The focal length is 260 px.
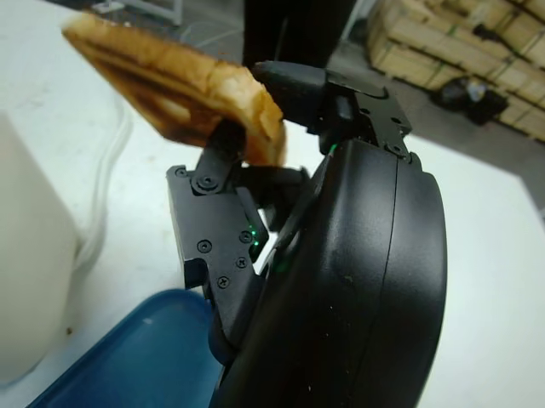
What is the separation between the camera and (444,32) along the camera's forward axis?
2.185 metres

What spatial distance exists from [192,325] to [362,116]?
176 millimetres

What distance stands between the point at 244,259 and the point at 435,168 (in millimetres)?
448

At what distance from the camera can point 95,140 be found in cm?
26.2

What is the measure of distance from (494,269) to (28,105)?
0.572 metres

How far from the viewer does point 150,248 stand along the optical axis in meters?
0.215

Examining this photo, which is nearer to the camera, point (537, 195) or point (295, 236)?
point (295, 236)

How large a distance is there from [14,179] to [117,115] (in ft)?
0.668

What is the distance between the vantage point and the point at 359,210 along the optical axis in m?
0.063

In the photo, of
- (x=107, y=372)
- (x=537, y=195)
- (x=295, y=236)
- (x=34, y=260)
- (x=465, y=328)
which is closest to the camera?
(x=295, y=236)

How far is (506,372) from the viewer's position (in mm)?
240

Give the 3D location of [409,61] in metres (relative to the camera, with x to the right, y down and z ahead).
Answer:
(1.333, -1.292, 2.366)

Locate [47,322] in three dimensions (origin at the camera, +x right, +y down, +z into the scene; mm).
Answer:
(-128, 71, 147)

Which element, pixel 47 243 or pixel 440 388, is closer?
pixel 47 243

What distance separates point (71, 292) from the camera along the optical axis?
0.181m

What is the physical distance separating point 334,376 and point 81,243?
0.218 metres

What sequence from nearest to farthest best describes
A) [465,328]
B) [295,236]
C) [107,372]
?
1. [295,236]
2. [107,372]
3. [465,328]

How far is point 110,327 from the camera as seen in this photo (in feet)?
0.579

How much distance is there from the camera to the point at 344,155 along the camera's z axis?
0.240 ft

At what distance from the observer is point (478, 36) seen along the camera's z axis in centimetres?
217.2

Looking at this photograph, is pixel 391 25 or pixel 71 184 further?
pixel 391 25

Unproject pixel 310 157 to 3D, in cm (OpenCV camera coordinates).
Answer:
(6.0, -5.7, 34.2)

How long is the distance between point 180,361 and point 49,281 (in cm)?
9.5
